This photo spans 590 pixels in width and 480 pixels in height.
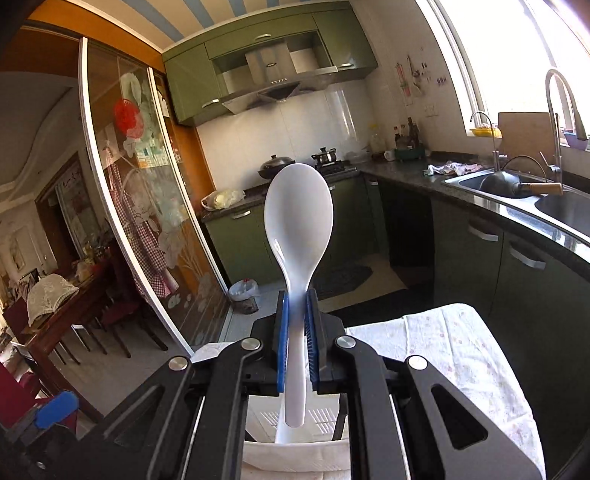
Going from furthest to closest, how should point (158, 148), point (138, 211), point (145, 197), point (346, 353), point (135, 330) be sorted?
1. point (135, 330)
2. point (158, 148)
3. point (145, 197)
4. point (138, 211)
5. point (346, 353)

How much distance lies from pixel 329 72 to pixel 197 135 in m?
1.38

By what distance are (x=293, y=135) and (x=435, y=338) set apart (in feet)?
6.95

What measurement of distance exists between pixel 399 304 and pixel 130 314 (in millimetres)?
1965

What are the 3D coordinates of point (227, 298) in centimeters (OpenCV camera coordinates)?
(-56.9, 49.4, 185.6)

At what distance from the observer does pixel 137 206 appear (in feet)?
3.35

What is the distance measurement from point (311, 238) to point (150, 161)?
1.50 m

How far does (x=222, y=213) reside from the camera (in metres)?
1.72

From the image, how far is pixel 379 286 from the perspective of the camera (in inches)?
63.41

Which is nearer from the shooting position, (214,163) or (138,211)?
(138,211)

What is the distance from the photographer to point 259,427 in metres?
0.26

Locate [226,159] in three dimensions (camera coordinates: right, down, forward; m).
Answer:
(-0.670, -0.786, 2.109)

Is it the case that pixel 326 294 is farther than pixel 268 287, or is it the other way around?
pixel 268 287

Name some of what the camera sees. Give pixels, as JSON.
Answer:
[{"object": "sink", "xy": [559, 204]}]

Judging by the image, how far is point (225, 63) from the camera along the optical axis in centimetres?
157.9

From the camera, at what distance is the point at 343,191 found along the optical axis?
1.70 m

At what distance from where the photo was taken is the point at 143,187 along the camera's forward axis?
109.9 centimetres

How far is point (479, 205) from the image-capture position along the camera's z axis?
0.51 metres
